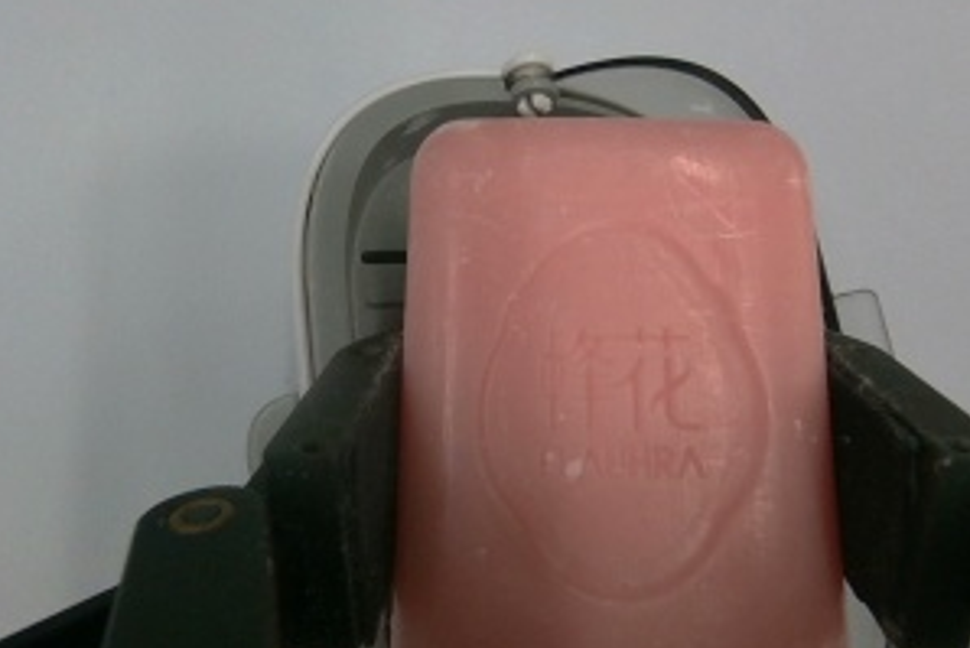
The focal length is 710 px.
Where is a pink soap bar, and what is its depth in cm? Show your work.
Pixel: (620, 584)
Endpoints: (405, 428), (825, 428)
Span in pixels = 825 - 405 = 420 px
Physical span ≈ 4.7 cm
Depth = focal length · physical span / span in pixels = 710 · 4.7 / 420 = 7.9 cm
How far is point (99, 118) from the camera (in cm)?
17.1
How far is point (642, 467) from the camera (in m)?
0.075
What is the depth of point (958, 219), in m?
0.187
